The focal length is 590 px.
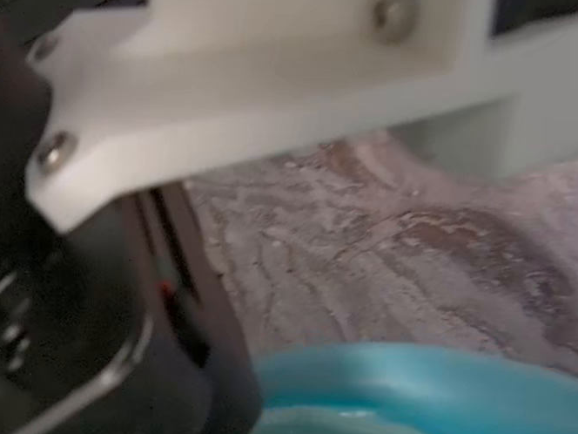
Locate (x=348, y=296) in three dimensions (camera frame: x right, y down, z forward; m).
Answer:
(0.036, 0.051, 0.405)

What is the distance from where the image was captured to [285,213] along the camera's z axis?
44.3cm

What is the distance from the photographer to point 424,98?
3.09 inches

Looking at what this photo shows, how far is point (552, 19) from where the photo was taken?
8.2 centimetres

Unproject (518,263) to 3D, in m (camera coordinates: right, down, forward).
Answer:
(0.140, 0.032, 0.424)

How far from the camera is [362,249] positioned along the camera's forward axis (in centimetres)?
42.7

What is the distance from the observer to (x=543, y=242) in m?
0.435

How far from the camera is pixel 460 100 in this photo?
0.266 feet

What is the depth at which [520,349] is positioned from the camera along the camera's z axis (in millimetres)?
387

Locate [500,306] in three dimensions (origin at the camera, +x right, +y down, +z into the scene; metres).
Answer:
(0.125, 0.055, 0.404)

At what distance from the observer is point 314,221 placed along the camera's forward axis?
0.439 m

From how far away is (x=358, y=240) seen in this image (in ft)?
1.414
